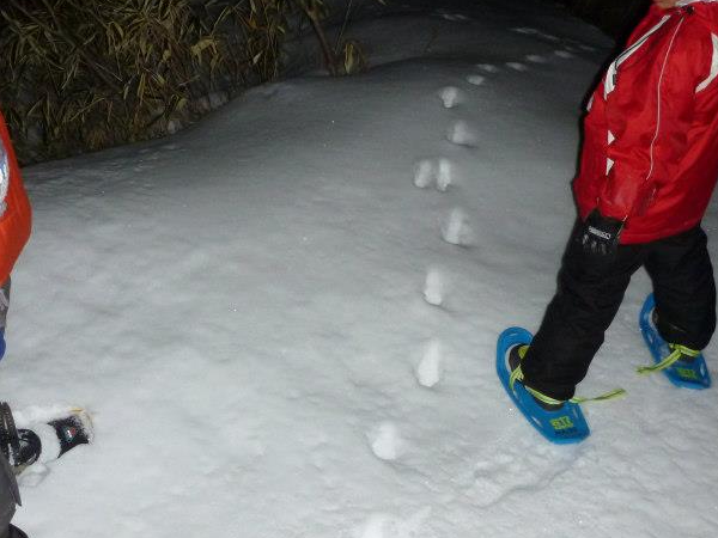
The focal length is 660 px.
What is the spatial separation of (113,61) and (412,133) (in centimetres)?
208

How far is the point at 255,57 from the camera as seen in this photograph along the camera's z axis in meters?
3.67

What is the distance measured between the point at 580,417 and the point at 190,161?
163 centimetres

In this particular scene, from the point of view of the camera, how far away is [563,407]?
1.73 m

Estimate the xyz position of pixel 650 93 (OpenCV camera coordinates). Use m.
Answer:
(0.61, -0.37, 1.43)

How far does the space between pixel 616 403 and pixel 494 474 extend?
453 mm

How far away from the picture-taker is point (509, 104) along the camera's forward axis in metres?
3.02

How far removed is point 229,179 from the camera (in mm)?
2330

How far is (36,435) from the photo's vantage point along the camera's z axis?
146cm

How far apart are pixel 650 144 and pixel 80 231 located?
5.29ft

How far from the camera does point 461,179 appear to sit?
2.49 meters

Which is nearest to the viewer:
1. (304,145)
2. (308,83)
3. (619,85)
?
(619,85)

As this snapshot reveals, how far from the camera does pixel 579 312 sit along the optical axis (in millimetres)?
1643

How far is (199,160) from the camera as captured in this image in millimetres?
2504

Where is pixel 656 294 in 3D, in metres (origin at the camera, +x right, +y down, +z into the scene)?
(0.81, 0.06, 1.88)

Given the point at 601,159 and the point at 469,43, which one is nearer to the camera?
the point at 601,159

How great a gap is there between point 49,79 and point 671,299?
3736 millimetres

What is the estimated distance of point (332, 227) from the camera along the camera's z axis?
2.16m

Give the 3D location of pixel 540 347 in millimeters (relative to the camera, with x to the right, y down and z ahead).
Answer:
(447, 191, 1699)

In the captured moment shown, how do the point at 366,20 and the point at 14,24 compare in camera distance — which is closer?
the point at 14,24

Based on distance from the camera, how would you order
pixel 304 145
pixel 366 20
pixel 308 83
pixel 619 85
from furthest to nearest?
pixel 366 20 > pixel 308 83 > pixel 304 145 > pixel 619 85

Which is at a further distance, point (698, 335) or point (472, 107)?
point (472, 107)

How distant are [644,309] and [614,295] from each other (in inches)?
20.5
